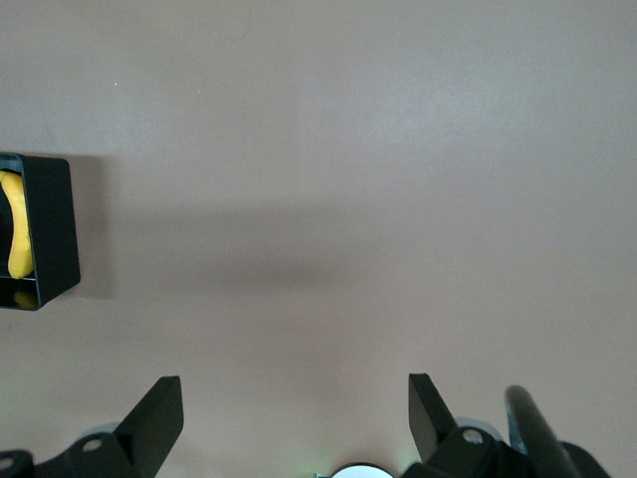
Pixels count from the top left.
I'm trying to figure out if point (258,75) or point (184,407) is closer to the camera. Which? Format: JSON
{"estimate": "point (258,75)"}
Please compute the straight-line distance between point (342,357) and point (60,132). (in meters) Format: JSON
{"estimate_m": 0.602}
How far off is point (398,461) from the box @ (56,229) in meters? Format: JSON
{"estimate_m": 0.707}
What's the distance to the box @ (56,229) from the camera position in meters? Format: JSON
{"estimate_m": 0.608}
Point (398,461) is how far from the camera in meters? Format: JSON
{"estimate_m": 0.694}
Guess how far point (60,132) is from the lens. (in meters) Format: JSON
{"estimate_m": 0.630}
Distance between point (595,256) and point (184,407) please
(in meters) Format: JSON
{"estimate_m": 0.746}
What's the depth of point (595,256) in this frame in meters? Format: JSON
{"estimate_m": 0.576}
